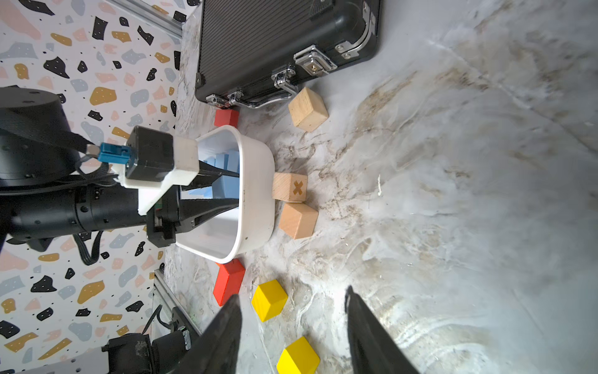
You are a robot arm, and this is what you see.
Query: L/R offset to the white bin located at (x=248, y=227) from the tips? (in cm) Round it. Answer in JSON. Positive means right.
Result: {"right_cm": -6}
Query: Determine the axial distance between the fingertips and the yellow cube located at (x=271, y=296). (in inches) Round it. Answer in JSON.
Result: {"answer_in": 4}
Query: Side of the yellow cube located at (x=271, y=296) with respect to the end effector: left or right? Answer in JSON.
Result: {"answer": "left"}
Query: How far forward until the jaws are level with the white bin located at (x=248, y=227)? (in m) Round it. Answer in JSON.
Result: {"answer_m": 0.13}
